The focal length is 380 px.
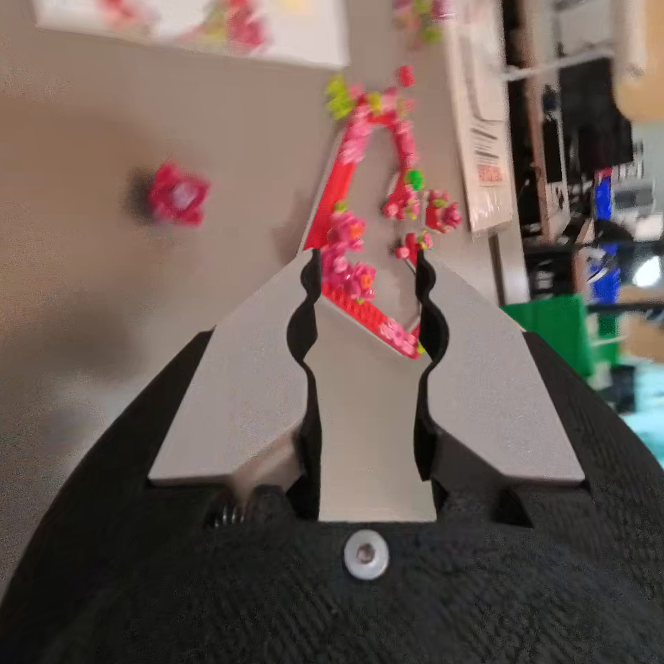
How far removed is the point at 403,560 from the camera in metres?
0.053

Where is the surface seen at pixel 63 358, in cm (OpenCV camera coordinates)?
(-8.3, 0.7, 13.4)

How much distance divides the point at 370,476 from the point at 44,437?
18.7 centimetres

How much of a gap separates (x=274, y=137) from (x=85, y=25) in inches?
3.33

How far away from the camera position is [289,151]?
0.202 metres

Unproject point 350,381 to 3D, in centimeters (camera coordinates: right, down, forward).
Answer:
(1.5, 2.9, 25.0)

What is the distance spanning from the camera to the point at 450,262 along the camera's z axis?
1.238 ft

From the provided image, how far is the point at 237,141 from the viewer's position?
0.578 ft

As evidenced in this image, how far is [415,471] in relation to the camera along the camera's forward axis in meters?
0.317

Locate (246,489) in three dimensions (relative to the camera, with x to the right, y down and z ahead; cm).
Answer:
(-1.3, 2.5, 7.0)

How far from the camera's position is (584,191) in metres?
3.142

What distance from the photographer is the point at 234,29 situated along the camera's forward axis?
0.169m

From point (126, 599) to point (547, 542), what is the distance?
5.4cm

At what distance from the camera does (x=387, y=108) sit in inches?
9.83

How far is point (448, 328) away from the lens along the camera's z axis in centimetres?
9.3

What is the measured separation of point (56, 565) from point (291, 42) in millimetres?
234
